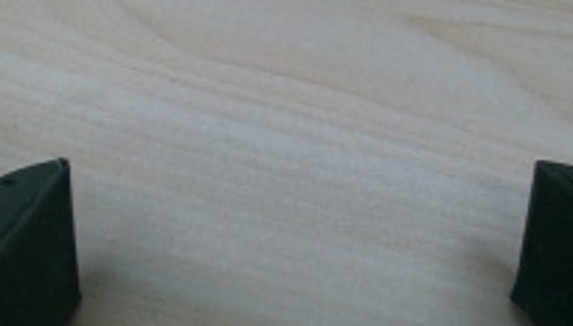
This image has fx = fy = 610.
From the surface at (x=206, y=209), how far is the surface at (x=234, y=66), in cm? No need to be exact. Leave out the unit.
3
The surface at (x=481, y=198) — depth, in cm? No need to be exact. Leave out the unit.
12
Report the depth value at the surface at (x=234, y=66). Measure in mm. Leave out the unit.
126
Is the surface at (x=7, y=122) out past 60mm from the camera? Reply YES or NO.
YES
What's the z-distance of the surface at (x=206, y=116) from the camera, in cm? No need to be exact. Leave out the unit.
12
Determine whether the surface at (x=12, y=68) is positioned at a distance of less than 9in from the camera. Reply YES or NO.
YES
